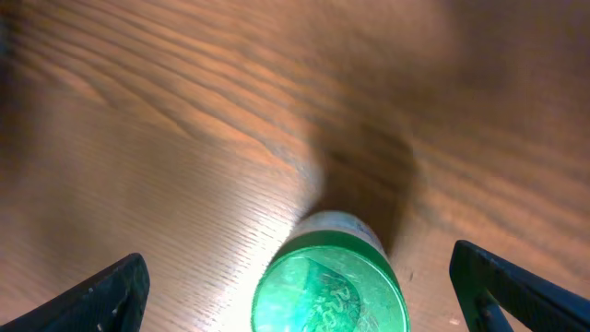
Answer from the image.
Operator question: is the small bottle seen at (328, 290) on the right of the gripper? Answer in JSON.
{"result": true}

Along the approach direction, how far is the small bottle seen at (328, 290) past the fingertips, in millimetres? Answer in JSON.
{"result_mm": 19}

